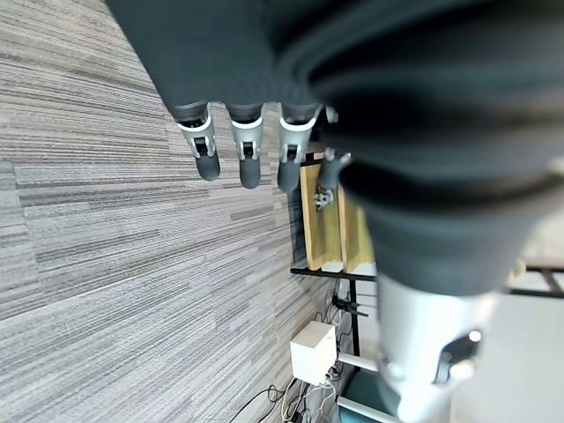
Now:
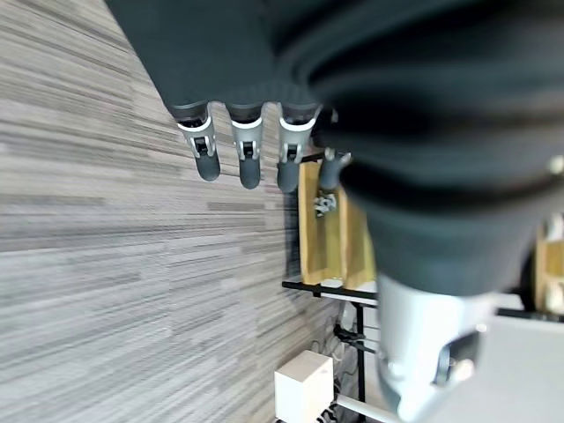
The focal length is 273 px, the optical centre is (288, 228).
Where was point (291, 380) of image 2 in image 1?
[304, 347]
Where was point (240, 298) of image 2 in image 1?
[261, 288]
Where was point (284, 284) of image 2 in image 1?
[292, 270]
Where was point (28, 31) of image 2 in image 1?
[85, 99]
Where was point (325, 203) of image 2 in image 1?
[324, 198]
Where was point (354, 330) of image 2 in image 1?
[348, 299]
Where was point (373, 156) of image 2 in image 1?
on the gripper
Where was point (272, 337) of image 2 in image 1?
[286, 315]
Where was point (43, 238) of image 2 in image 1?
[123, 270]
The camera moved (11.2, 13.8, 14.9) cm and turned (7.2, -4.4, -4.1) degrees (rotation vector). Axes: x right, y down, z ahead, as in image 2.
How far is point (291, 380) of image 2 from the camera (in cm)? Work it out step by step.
In image 1: (304, 347)
Lens distortion: small
Corrected for the turn = (304, 347) rotated by (-7.2, 4.4, 4.1) degrees = (316, 393)
Disparity in x = 316 - 291 = 25 px
Pixels from centre = 316 - 288 = 28 px
Depth = (focal length * move right - pixels from centre * move ahead) / disparity = (273 * 11.2 - 28 * 14.9) / 25 = (3057.6 - 417.2) / 25 = 2640.4 / 25 = 105.6 cm
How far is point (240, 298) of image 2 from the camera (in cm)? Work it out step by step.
In image 1: (261, 288)
Lens distortion: small
Corrected for the turn = (261, 288) rotated by (-7.2, 4.4, 4.1) degrees = (276, 323)
Disparity in x = 276 - 240 = 36 px
Pixels from centre = 276 - 288 = -12 px
Depth = (focal length * move right - pixels from centre * move ahead) / disparity = (273 * 11.2 - (-12) * 14.9) / 36 = (3057.6 - (-178.8)) / 36 = 3236.4 / 36 = 89.9 cm
